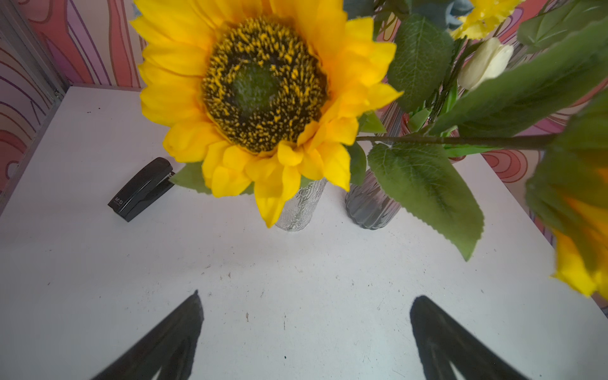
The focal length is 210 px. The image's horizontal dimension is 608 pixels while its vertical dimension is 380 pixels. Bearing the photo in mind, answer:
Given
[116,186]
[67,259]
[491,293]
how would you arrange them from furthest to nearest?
1. [491,293]
2. [116,186]
3. [67,259]

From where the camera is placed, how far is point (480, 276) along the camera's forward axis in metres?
0.444

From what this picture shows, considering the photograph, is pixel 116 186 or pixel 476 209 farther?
pixel 116 186

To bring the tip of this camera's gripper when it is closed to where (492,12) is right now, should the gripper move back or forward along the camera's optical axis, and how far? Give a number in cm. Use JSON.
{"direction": "forward", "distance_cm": 7.1}

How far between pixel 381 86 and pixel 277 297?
13.00 inches

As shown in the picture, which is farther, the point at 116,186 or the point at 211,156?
the point at 116,186

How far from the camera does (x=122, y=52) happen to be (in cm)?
45.0

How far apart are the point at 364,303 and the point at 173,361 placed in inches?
13.39

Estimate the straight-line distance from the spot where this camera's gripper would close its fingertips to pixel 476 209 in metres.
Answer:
0.120

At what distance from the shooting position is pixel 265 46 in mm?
81

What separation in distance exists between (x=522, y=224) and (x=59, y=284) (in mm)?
945

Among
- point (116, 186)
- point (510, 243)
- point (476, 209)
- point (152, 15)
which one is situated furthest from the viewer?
point (510, 243)

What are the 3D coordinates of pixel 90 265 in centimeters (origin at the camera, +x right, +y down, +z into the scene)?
(-30.1, 10.4, 29.8)

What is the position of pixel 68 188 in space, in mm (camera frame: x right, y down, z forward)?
(-383, 2, 342)

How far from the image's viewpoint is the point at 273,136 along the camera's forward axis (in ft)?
0.289

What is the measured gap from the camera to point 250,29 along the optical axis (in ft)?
0.268

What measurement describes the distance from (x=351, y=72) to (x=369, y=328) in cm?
37.6

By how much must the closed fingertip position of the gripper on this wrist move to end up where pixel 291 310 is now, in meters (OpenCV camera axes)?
(-0.021, 0.129, 0.232)

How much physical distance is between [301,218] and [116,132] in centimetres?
39.7

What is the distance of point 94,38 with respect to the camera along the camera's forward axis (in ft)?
1.387

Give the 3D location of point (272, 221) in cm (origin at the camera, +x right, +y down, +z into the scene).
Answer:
(-1.3, 1.3, 8.5)

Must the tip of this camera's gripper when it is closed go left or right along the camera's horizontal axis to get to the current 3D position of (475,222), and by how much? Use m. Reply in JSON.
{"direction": "right", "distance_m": 0.104}

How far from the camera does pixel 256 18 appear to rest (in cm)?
8.3

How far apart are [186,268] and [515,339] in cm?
59.3

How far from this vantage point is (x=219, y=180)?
0.083m

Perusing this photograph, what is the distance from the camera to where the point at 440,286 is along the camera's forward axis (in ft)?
1.345
